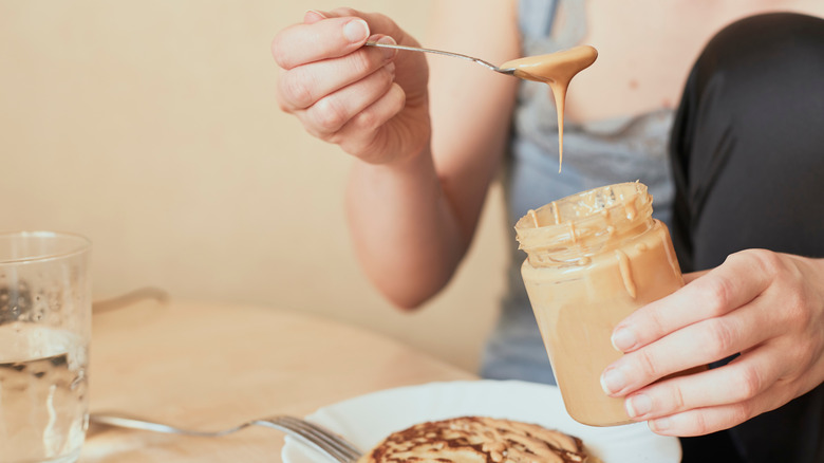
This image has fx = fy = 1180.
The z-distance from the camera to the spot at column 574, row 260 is 0.542 metres.
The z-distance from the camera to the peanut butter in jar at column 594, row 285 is 0.536 metres.
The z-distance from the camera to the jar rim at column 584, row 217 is 0.561 metres.
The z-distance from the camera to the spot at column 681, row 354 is 0.517 metres.
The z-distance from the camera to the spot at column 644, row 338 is 0.519 metres.
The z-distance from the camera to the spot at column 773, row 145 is 0.670 metres.
